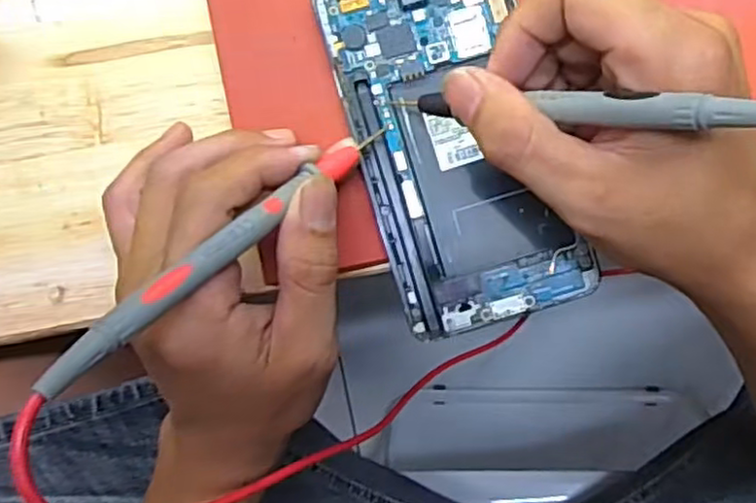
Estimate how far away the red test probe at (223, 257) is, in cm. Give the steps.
Endpoints: (33, 394), (383, 128)
Real size ≈ 14.3 cm
Size in the image = √((383 - 33)² + (394 - 128)²) = 440 px
Focal length ≈ 700 px
Depth = focal length × real size / size in the image = 700 × 14.3 / 440 = 22.8 cm
